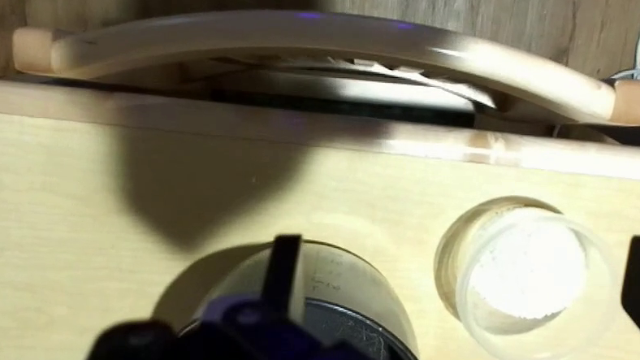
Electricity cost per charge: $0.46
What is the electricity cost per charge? $0.46
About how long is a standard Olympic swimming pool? A standard Olympic swimming pool is 50 metres long.
What distance is the spot located at (347, 279) from the camera at in millimeters? 494 mm
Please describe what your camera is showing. The view looks down on a pale wood-look surface with a clear container of white material on the right and a see-through, dark-bottomed vessel at the lower middle. Dark gripper parts show along the bottom and right edges and a strong shadow falls across the surface. A long curved bar runs along the top, with a darker wood-look surface beyond it.
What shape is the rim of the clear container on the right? Round.
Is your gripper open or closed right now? It looks open.
